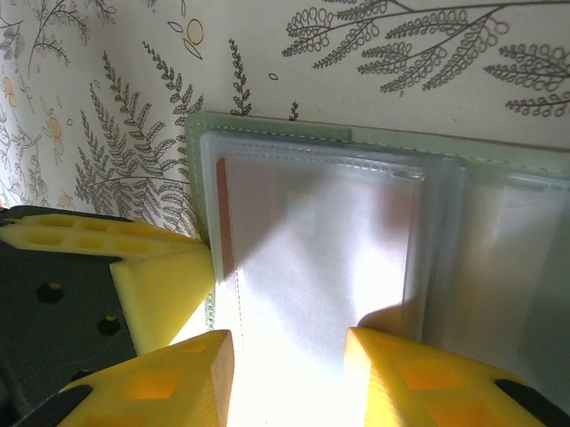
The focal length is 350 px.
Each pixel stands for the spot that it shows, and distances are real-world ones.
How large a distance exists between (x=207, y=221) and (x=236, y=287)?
0.025 meters

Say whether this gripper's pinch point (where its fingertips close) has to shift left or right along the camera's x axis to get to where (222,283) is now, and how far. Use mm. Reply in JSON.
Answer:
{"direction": "left", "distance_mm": 25}

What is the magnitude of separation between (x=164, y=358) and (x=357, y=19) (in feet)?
0.282

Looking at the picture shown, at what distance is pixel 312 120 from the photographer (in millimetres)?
92

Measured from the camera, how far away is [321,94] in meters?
0.089

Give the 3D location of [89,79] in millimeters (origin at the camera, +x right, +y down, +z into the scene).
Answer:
(-88, -59, 152)

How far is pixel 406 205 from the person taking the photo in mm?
79

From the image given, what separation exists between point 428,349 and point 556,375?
0.027 m

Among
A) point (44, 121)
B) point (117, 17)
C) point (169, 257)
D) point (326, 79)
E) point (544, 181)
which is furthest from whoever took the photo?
point (44, 121)

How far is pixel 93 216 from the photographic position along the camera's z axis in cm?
12.9

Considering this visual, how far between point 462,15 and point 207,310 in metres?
0.129

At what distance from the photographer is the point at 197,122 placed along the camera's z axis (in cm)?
11.9

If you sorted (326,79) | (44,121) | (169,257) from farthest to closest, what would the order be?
(44,121), (169,257), (326,79)

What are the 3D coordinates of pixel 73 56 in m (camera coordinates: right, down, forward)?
(-0.096, -0.071, 0.155)

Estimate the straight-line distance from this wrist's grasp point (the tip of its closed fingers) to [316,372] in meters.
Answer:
0.028

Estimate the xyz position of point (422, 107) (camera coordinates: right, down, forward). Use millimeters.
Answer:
(29, -23, 75)

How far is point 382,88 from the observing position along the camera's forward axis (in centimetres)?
7.9

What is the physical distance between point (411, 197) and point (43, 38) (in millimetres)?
190

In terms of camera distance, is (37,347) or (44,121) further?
(44,121)

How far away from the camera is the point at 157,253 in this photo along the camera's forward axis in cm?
10.7

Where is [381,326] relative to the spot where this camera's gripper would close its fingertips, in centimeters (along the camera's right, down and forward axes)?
(2.4, -0.6, -0.1)

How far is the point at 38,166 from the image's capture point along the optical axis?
0.713 ft

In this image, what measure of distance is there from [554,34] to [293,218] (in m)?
0.067

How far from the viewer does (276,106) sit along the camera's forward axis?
0.098m

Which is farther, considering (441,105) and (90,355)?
(90,355)

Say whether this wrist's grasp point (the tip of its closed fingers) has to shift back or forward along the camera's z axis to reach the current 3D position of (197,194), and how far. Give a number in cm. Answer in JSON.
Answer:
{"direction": "forward", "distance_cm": 3.6}

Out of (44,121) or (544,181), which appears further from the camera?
(44,121)
